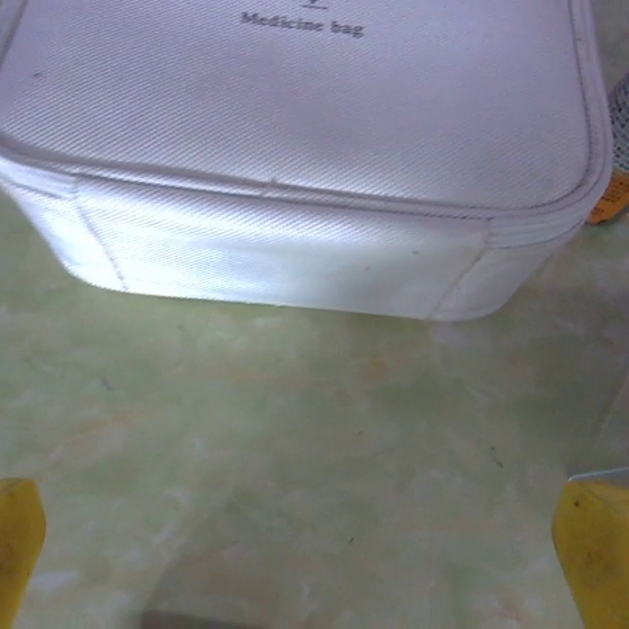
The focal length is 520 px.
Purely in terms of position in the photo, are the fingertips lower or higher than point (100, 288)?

lower

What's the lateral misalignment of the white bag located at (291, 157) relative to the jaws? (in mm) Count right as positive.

-3

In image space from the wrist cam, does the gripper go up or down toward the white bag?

up

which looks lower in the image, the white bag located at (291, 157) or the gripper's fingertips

the gripper's fingertips

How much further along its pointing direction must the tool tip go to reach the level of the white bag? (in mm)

130

